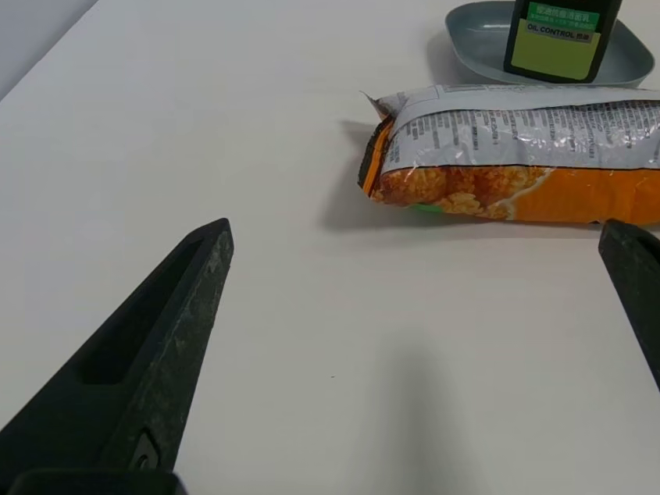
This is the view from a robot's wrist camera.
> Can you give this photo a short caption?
Gripper over a white table with packaged items
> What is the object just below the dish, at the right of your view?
An orange and silver snack bag
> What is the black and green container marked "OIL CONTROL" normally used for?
It holds a skin-care product, such as a face wash for oily skin.
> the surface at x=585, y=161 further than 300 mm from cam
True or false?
false
